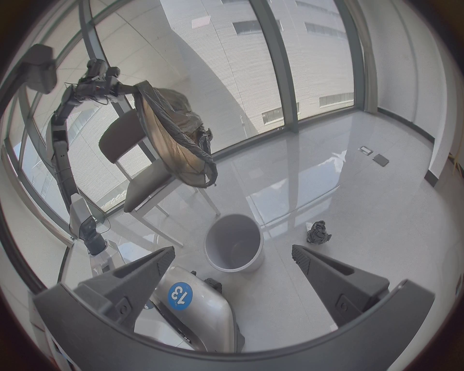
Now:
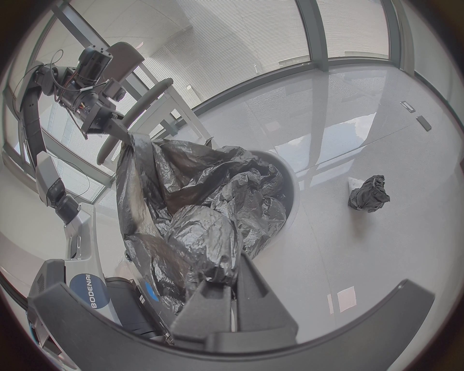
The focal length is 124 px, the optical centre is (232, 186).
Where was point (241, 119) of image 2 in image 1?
[229, 178]
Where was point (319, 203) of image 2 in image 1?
[284, 240]
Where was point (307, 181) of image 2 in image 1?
[276, 226]
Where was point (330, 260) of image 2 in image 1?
[295, 278]
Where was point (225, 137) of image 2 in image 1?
[217, 192]
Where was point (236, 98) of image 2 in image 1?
[225, 157]
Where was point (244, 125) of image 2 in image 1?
[232, 183]
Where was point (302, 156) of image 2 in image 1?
[273, 209]
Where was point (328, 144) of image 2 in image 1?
[291, 198]
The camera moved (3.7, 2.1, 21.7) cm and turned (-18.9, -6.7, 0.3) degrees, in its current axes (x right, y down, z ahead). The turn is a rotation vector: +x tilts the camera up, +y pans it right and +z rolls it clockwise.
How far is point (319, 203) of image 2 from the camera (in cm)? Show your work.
Match in image 1: (284, 240)
Lens distortion: too large to triangulate
Depth by eye ≈ 35.0 cm
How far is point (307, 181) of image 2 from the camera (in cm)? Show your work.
Match in image 1: (276, 226)
Lens distortion: too large to triangulate
Depth by eye ≈ 40.0 cm
